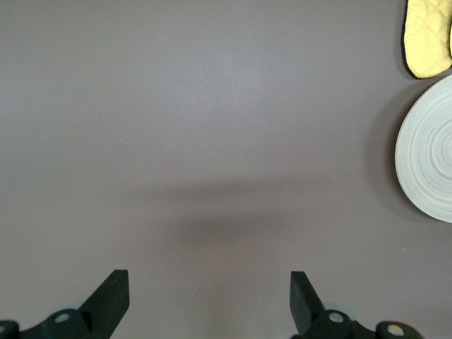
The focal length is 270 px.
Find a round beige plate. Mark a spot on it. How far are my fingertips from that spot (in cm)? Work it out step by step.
Where the fingertips would meet: at (211, 275), depth ≈ 16.4 cm
Round beige plate: at (424, 140), depth ≈ 52.1 cm
Ahead = object depth - fingertip depth = 52.1 - 16.4 = 35.7 cm
Right of the fingertips ≈ 38.8 cm
Down from the fingertips ≈ -12.3 cm
Total distance = sqrt(ahead^2 + right^2 + down^2) = sqrt(35.7^2 + 38.8^2 + (-12.3)^2) = 54.1 cm
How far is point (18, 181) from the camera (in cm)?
55.8
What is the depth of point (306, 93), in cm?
52.8
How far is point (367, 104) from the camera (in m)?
0.532
